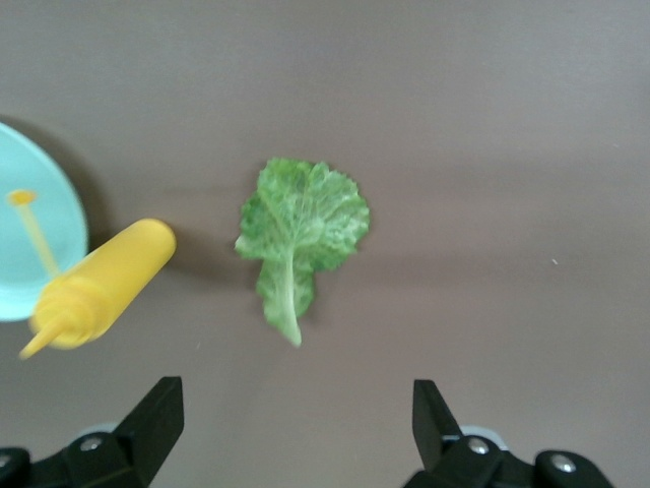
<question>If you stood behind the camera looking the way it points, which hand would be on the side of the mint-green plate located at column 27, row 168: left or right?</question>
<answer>left</answer>
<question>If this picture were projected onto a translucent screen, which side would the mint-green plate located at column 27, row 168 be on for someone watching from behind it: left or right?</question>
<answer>right</answer>
